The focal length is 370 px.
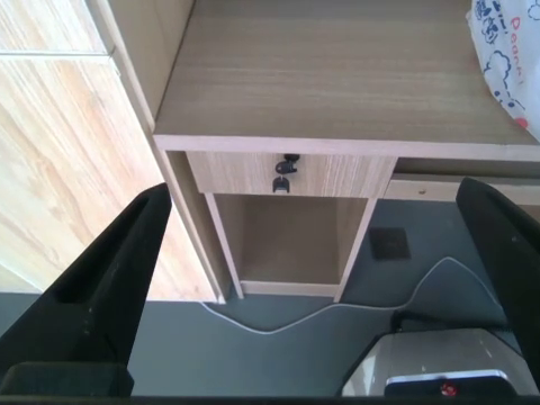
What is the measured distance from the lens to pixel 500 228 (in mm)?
105

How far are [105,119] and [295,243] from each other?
2.137ft

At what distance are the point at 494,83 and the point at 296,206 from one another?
2.145 ft

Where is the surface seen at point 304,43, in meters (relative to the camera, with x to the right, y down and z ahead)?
(0.050, -0.234, 0.550)

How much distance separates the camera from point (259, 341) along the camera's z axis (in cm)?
97.1

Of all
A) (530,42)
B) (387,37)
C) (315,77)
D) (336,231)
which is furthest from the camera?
(336,231)

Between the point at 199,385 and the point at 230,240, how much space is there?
0.417 m

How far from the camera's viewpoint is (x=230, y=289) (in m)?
1.011

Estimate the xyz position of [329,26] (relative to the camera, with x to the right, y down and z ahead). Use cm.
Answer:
(9.1, -27.0, 57.4)

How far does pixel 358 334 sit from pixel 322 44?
29.11 inches

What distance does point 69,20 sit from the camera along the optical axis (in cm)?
34.2

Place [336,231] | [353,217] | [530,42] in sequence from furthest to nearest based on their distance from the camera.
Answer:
[336,231] → [353,217] → [530,42]

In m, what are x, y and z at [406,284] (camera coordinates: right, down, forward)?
(0.389, 0.234, 1.045)

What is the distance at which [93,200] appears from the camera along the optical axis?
1.912 feet

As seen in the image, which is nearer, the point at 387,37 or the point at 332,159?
the point at 332,159

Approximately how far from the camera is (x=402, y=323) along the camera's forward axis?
100.0cm

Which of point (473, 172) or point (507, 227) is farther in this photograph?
point (473, 172)

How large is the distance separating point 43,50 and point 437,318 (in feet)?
3.377

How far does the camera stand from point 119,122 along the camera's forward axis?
1.447 ft

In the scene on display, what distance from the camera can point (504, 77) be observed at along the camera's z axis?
0.440 m

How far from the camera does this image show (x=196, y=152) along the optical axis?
1.629 ft

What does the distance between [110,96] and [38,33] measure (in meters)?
0.083

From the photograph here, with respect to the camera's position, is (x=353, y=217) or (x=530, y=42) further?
(x=353, y=217)
